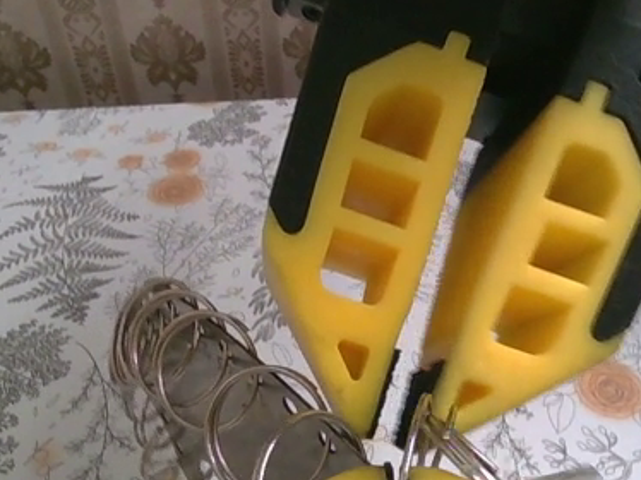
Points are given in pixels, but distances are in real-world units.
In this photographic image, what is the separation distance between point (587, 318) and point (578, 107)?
0.109 ft

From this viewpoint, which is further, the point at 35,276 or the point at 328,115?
the point at 35,276

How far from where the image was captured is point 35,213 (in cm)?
49.2

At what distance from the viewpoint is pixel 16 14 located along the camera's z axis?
24.26 inches

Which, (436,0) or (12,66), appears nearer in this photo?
(436,0)

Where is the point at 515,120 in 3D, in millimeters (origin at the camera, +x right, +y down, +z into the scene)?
(37, -23, 125)

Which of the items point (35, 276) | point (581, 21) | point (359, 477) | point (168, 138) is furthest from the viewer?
point (168, 138)

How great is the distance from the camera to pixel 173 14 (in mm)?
618

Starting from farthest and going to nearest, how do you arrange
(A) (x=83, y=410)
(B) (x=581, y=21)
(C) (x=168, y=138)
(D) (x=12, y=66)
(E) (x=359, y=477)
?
(D) (x=12, y=66) > (C) (x=168, y=138) > (A) (x=83, y=410) > (B) (x=581, y=21) > (E) (x=359, y=477)

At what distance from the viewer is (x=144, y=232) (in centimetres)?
46.9

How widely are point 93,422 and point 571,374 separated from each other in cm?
30.0

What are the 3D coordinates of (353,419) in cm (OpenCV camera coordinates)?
(0.5, 2.8, 10.5)

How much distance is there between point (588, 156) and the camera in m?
0.103

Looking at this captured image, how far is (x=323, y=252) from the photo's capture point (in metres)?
0.103

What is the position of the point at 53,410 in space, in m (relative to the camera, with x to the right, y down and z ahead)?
(-0.138, 0.089, 0.357)

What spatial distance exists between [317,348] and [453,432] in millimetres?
26

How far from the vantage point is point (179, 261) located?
445 millimetres

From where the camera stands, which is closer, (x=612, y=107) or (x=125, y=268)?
(x=612, y=107)

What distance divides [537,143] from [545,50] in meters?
0.024

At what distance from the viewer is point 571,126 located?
0.101m

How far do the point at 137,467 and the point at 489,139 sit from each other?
0.843 ft

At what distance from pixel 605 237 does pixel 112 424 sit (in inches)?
11.97

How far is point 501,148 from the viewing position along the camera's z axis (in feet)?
0.422
